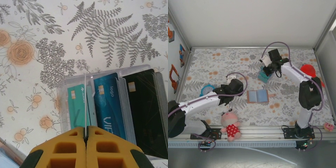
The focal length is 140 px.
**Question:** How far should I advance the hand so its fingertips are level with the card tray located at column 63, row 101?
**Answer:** 10.8 centimetres

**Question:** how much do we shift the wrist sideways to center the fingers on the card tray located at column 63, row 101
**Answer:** left: 3.4 centimetres

